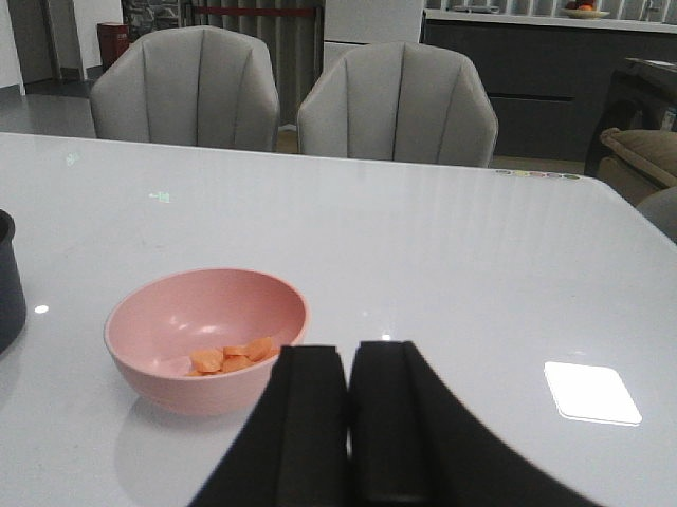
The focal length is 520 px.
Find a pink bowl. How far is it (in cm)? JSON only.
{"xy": [201, 308], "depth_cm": 42.0}
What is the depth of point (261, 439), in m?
0.09
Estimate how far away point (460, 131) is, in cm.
124.9
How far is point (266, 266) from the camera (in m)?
0.55
